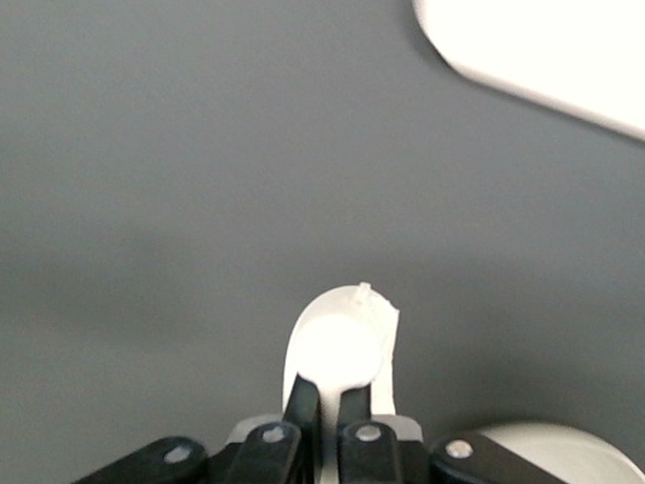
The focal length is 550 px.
camera to point (604, 66) longer than camera to the small off-white bun @ (338, 343)? (yes/no) Answer: yes
Estimate how far from the lens point (431, 120) is. Answer: about 12.1 in
Tell me the distance between the small off-white bun @ (338, 343) and point (405, 271). Answer: about 7.6 in
Could you check if point (522, 74) is closer to the camera than 23 in? (yes/no) Answer: yes
Distance between point (604, 66) and point (431, 120) please Answer: about 4.0 in
depth from camera for point (83, 419) Answer: about 13.9 in
